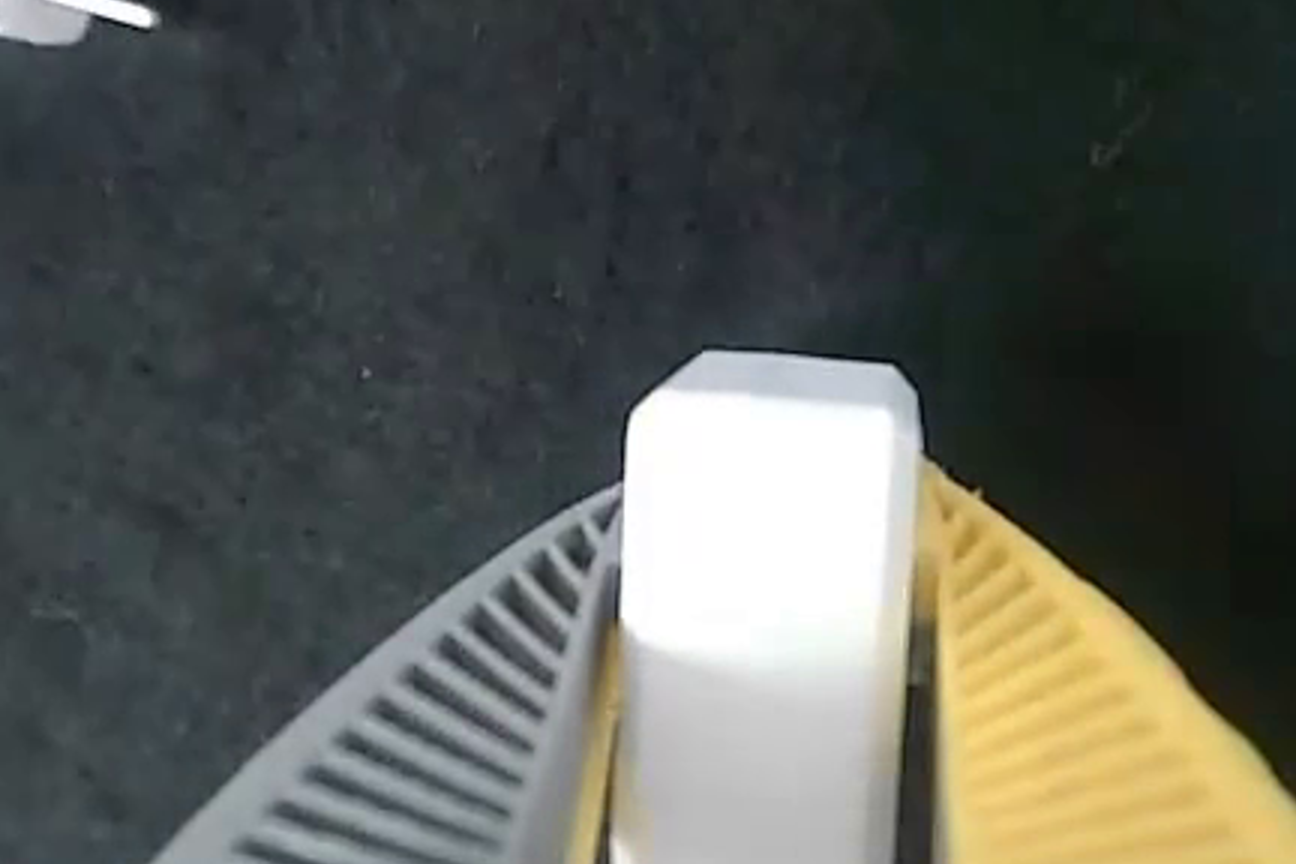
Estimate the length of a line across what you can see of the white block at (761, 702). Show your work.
Physical span ~ 2.2 cm
Opposite edges: (623, 694), (904, 712)
Apparent span = sqrt((904 - 623)**2 + (712 - 694)**2) = 282 px
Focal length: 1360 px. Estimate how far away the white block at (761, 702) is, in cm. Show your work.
Depth = focal length * physical span / apparent span = 1360 * 2.2 / 282 = 10.6 cm
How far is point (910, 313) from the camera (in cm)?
13.2
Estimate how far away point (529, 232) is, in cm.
13.9
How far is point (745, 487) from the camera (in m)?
0.10
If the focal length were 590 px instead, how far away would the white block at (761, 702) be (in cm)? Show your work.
Depth = focal length * physical span / apparent span = 590 * 2.2 / 282 = 4.6 cm
